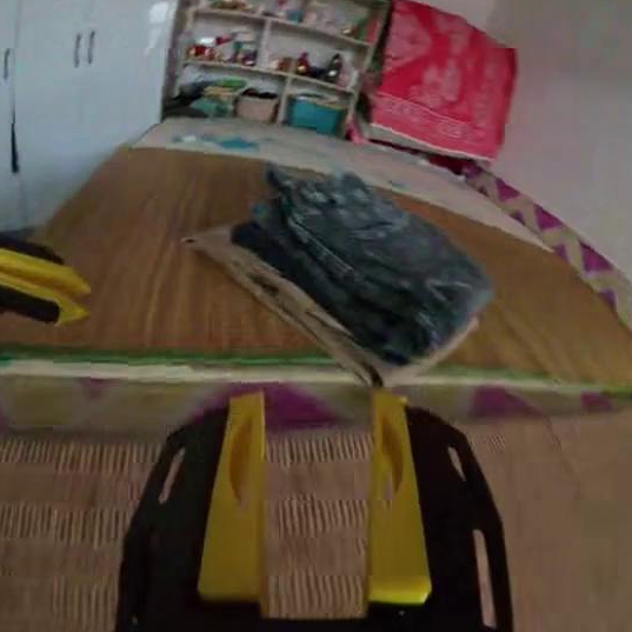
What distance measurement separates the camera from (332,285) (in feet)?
1.595

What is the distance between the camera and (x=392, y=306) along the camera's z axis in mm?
462

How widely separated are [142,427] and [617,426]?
0.922 metres

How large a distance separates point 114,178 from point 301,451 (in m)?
0.916

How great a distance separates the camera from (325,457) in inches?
13.30

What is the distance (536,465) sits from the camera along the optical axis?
405 millimetres

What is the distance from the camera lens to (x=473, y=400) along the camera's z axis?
475mm

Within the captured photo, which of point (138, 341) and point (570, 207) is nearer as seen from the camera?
point (138, 341)

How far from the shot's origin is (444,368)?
50.8 centimetres

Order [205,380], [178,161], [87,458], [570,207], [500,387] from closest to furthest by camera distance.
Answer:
[87,458] → [205,380] → [500,387] → [178,161] → [570,207]

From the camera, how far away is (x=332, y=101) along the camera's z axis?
2225mm

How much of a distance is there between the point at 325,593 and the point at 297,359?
0.278 m

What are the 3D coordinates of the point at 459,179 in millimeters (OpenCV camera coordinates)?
(1003, -1018, 2228)

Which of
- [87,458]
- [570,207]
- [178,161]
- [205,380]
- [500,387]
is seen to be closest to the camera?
[87,458]

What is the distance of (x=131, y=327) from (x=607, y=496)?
813 millimetres

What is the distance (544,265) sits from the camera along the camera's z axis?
48.76 inches

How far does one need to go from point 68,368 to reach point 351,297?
0.381m

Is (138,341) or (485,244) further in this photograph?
(485,244)

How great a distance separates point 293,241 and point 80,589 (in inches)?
20.63

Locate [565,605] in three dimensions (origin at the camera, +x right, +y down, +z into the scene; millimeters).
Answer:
(324, 338, 236)

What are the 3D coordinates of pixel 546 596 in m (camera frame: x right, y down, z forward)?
(0.289, 0.319, 0.246)

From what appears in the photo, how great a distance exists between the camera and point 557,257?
4.892 ft
